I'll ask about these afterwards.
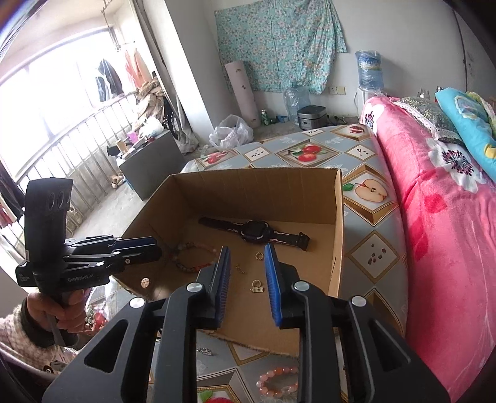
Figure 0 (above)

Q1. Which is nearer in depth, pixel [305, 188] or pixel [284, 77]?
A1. Pixel [305, 188].

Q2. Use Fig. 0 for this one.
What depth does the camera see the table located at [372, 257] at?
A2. About 22.7 cm.

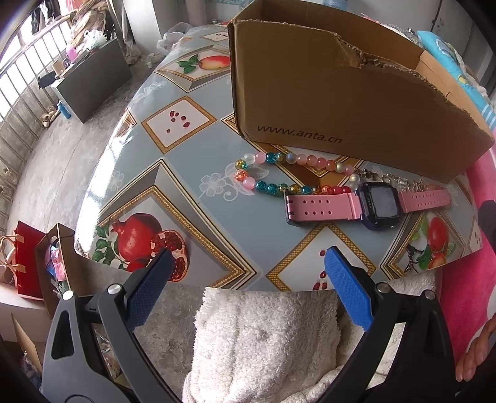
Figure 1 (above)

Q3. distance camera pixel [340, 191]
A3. About 14.7 cm.

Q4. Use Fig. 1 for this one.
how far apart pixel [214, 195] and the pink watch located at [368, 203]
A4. About 12.9 cm.

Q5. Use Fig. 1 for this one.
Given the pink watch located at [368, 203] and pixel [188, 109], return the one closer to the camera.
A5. The pink watch located at [368, 203].

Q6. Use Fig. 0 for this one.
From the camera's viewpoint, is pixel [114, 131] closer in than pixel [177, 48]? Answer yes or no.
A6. No.

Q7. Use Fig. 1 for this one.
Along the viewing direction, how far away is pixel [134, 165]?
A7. About 16.6 cm.

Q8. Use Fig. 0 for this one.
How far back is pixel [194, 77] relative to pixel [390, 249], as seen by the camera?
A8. About 121.7 cm.

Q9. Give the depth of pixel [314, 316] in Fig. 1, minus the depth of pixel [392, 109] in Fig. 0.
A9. -31.8 cm.

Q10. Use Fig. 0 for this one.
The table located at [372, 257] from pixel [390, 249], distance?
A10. About 3.5 cm.

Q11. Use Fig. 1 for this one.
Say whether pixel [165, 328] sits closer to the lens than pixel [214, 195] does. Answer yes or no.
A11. No.

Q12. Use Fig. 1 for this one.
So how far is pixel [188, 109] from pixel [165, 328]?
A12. About 65.9 cm.

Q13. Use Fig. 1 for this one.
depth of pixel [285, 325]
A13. About 12.9 cm.

